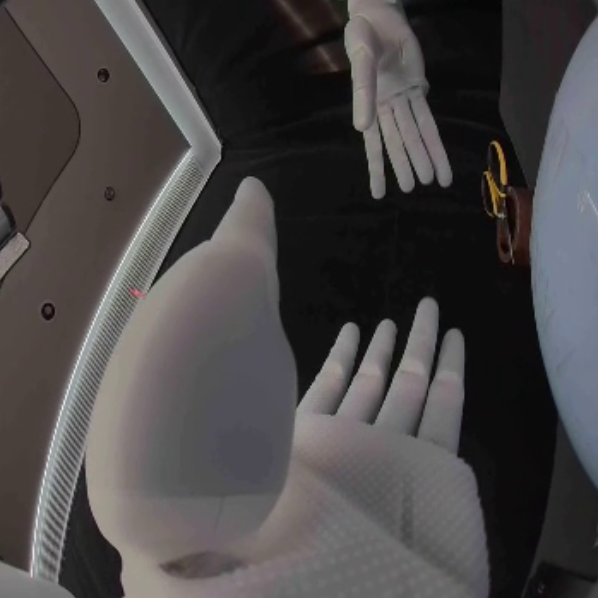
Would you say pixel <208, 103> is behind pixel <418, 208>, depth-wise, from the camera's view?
Yes.

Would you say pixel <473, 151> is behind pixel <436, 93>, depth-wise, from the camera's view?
No.

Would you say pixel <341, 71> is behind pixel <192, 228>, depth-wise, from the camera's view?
No.

